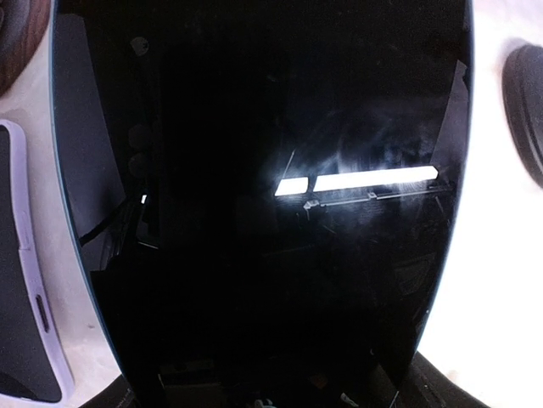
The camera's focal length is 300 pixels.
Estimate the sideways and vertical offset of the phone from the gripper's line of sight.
Left: 12.3 cm, down: 3.4 cm.
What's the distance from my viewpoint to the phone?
10.3 cm.
